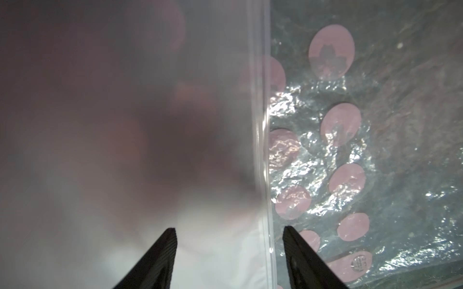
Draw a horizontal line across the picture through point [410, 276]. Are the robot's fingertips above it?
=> Yes.
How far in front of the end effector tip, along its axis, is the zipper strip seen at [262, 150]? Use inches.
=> The zipper strip seen at [262, 150] is 1.0 inches ahead.
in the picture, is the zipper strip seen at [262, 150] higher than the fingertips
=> Yes.
